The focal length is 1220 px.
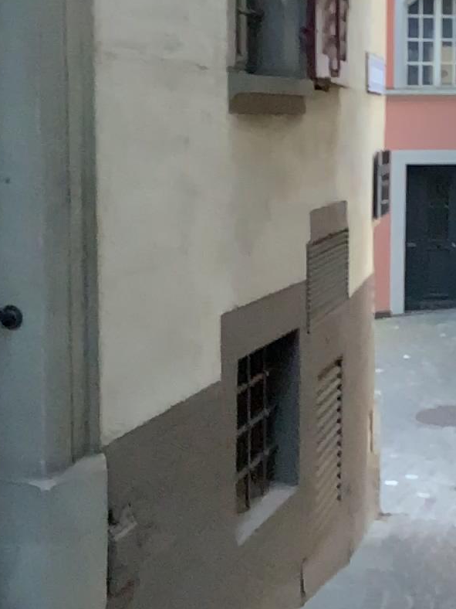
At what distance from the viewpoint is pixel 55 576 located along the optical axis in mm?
3273

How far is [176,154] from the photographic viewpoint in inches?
148

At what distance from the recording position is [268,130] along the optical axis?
4.78 m

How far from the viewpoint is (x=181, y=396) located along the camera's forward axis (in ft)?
13.1

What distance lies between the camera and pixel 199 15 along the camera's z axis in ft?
12.9

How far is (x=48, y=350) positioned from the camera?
124 inches

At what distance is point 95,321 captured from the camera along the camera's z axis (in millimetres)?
3335

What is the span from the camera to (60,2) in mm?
3031

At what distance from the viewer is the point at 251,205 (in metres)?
4.68
